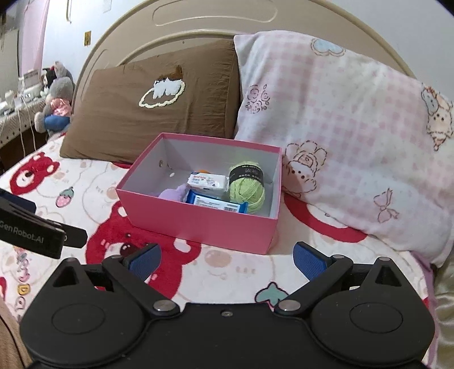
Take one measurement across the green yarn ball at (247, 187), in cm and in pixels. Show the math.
Actual size ≈ 7.1 cm
Edges: (228, 189), (264, 187)
Apparent size = sqrt((264 - 228)^2 + (189 - 187)^2) = 36 px
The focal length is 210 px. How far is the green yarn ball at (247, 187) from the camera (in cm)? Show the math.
Depth = focal length * actual size / apparent size = 210 * 7.1 / 36 = 41.4 cm
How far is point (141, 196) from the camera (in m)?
0.329
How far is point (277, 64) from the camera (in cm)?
37.1
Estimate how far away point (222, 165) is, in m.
0.502
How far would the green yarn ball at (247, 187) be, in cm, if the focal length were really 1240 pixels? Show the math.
Depth = focal length * actual size / apparent size = 1240 * 7.1 / 36 = 244.6 cm
